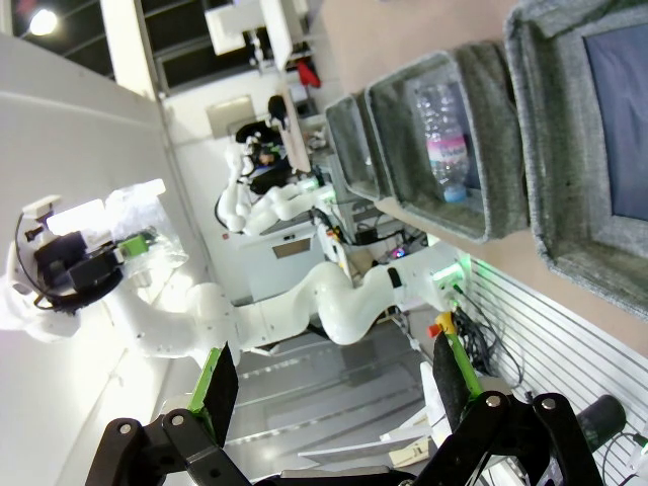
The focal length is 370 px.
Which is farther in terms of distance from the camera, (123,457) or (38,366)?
(38,366)

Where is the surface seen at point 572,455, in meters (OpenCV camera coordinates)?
(0.060, 0.048, 0.064)

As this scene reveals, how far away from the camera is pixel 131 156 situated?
3.98 m

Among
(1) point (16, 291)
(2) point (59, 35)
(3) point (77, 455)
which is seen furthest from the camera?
(2) point (59, 35)

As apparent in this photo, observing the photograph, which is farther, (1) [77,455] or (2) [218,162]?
(2) [218,162]

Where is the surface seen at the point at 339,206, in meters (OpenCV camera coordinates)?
(0.115, -0.294, 2.323)

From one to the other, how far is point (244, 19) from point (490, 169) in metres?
5.71

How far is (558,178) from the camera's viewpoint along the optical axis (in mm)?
275

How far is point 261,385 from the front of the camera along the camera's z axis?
13.706 ft

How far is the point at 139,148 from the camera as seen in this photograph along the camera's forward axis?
433.2 cm

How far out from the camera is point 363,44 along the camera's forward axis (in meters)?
0.71

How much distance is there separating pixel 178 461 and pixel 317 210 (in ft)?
8.82

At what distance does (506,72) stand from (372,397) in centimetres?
403.2

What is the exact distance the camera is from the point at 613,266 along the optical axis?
230 mm

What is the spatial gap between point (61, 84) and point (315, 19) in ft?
9.77

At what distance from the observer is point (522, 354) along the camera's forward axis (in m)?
0.73

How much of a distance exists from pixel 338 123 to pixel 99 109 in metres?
3.65

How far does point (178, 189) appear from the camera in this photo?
18.710 ft

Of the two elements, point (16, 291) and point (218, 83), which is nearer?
point (16, 291)

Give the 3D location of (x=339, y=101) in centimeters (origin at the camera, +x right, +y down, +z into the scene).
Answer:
(4.4, -36.2, 83.7)

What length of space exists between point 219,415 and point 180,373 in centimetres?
372.9

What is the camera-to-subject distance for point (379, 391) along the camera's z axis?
395.7cm

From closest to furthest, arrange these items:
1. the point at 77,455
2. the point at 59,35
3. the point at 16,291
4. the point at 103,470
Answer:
the point at 103,470 → the point at 16,291 → the point at 77,455 → the point at 59,35
